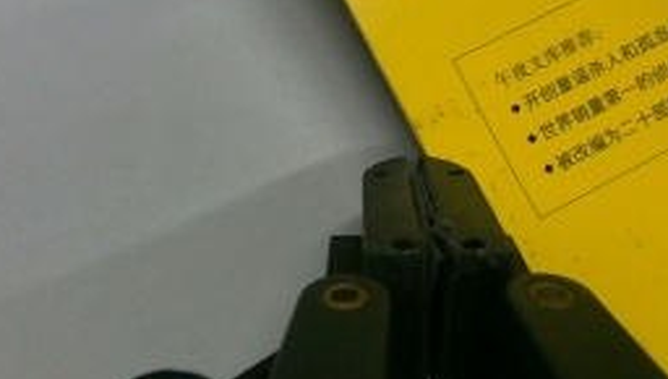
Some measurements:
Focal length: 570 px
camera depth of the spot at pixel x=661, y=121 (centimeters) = 9.7
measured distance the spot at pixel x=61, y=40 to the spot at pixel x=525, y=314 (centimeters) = 10.0
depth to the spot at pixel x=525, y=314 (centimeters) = 6.2
